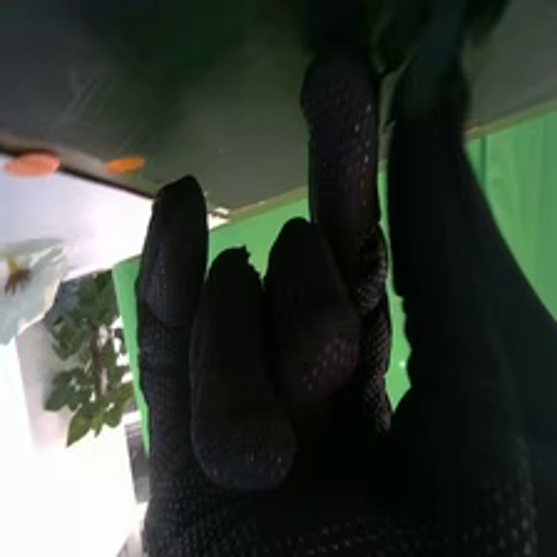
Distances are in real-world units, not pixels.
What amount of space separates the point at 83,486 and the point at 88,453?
0.171 metres

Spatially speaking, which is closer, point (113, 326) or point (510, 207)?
point (510, 207)

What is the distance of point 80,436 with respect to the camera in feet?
8.617

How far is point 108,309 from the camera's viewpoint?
2.715 metres

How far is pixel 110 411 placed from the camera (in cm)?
280.6

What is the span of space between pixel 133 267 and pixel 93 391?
1.964 meters

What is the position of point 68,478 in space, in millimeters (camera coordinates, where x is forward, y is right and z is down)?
(2628, -2010, 1073)

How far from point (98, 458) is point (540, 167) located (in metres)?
3.735

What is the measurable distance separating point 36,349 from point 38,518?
0.806 metres

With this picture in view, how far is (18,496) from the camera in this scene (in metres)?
2.253

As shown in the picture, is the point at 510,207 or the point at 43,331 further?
the point at 43,331

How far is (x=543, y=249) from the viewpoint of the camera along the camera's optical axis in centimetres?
111.3

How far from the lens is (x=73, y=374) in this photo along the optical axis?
2.608m

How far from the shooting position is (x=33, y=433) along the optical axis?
7.781ft

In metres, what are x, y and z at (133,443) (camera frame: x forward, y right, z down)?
(3.472, -1.844, 1.170)

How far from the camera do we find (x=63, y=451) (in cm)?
259.7

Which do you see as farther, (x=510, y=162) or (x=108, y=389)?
(x=108, y=389)

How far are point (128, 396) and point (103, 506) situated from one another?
2.411ft

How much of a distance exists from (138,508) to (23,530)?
1.317 metres

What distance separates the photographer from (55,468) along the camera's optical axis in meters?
2.529

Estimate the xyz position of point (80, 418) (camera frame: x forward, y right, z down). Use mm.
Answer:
(2619, -1886, 753)
